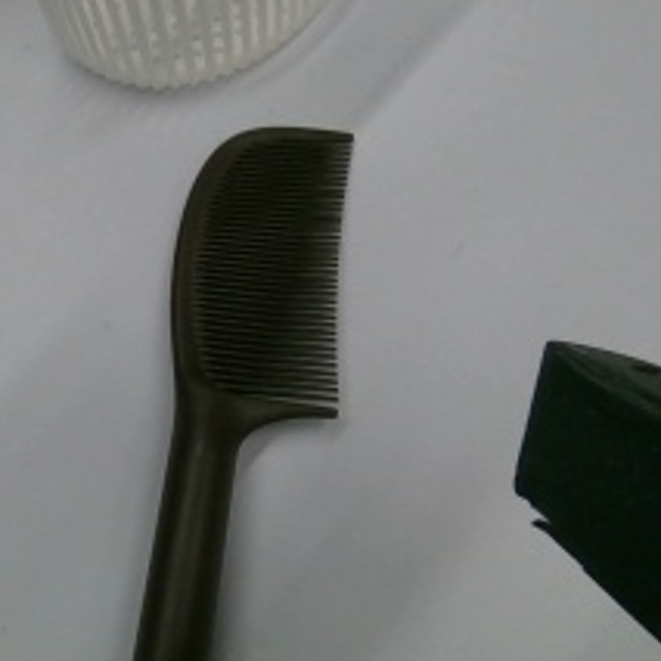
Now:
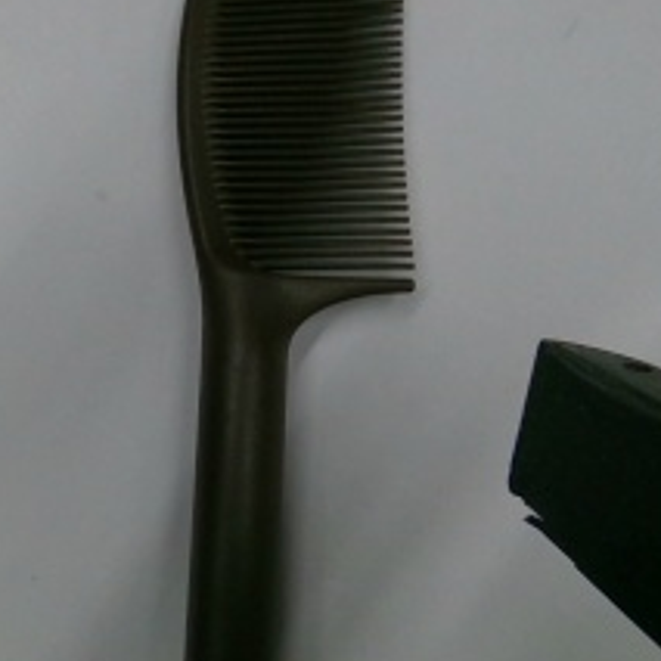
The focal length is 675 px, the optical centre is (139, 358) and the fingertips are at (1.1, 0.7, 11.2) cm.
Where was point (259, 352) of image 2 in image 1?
[215, 448]
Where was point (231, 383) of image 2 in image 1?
[190, 470]
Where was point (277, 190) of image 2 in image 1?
[241, 333]
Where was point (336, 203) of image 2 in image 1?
[284, 347]
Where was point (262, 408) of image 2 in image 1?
[214, 490]
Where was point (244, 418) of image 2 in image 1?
[199, 497]
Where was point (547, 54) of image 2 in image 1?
[442, 268]
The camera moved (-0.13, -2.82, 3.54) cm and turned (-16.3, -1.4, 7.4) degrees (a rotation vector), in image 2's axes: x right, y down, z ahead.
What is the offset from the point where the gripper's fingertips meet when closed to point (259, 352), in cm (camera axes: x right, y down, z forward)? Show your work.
In image 1: (215, 448)
Lens distortion: small
Without the rotation = (215, 448) rotated by (16.3, 1.4, -7.4) degrees = (231, 243)
Parallax in y = 243 - 352 = -109 px
Pixels from centre = 243 - 358 = -115 px
Depth = (focal length * move down - pixels from centre * move ahead) / parallax = (675 * (-2.82) - (-115) * 3.54) / (-109) = (-1903.5 - (-407.1)) / (-109) = -1496.4 / (-109) = 13.7 cm
Right of the camera = (x - centre x) * depth / focal length = (259 - 139) * 13.7 / 675 = 2.4 cm
Down from the camera = (y - centre y) * depth / focal length = (352 - 358) * 13.7 / 675 = -0.1 cm
From the fingertips = (right, down, depth) - fingertips = (2.4, -0.1, 13.7) - (1.1, 0.7, 11.2) = (1.3, -0.8, 2.5) cm
Between the fingers? no
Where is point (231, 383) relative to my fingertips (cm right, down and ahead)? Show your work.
In image 1: (190, 470)
Lens distortion: small
Without the rotation = (190, 470) rotated by (16.3, 1.4, -7.4) degrees = (208, 269)
Parallax in y = 269 - 383 = -114 px
Pixels from centre = 269 - 358 = -89 px
Depth = (focal length * move down - pixels from centre * move ahead) / parallax = (675 * (-2.82) - (-89) * 3.54) / (-114) = (-1903.5 - (-315.06)) / (-114) = -1588.44 / (-114) = 13.9 cm
Right of the camera = (x - centre x) * depth / focal length = (231 - 139) * 13.9 / 675 = 1.9 cm
Down from the camera = (y - centre y) * depth / focal length = (383 - 358) * 13.9 / 675 = 0.5 cm
From the fingertips = (right, down, depth) - fingertips = (1.9, 0.5, 13.9) - (1.1, 0.7, 11.2) = (0.8, -0.2, 2.7) cm
Between the fingers? no
